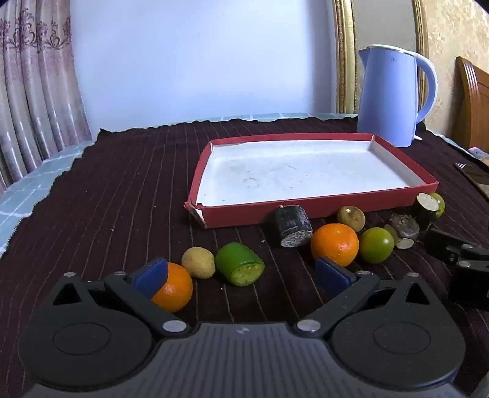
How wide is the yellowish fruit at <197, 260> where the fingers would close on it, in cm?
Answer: 2.9cm
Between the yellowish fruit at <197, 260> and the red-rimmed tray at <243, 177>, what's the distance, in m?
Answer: 0.174m
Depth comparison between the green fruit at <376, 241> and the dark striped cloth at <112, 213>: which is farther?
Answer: The dark striped cloth
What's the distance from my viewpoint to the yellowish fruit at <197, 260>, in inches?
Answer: 7.0in
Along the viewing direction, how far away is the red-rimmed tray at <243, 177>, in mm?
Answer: 327mm
